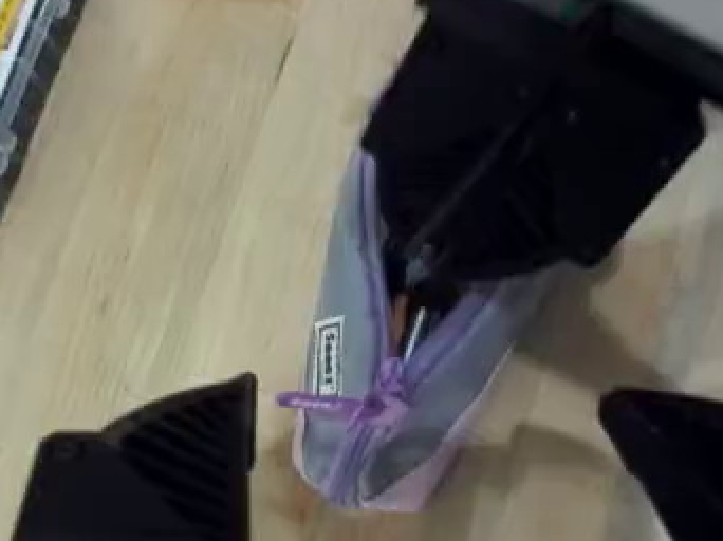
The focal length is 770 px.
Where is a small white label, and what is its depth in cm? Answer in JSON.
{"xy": [330, 326], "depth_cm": 35.0}
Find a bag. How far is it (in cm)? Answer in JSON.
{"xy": [385, 411], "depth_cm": 31.0}
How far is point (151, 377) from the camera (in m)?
0.429
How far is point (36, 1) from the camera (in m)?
0.452
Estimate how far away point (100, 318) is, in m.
0.442
